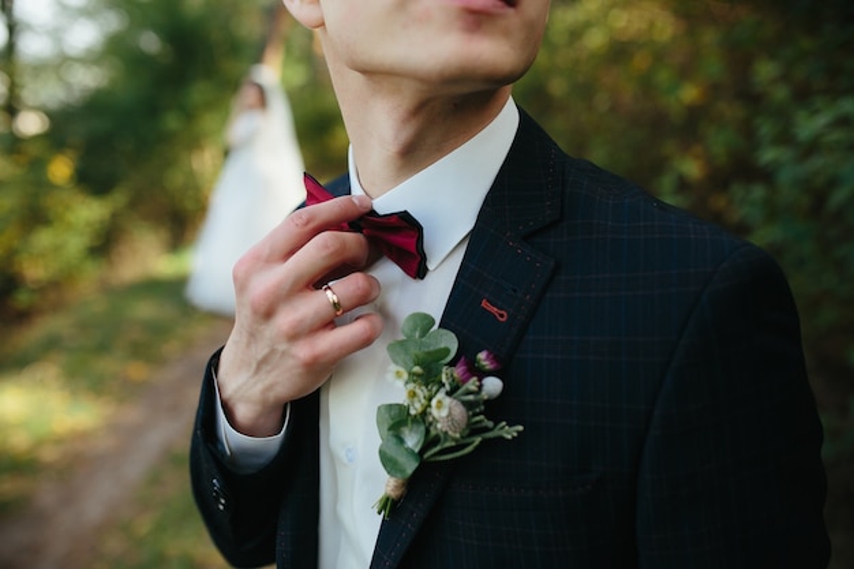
Set the gripper width for the boutonniere: how wide is it (meters)?
0.089 m.

Give me the longest visible dimension of the burgundy bow tie. In meters, please.
0.102 m.

Please tell me the depth of the boutonniere as seen from the camera. In meters, please.
0.635 m.

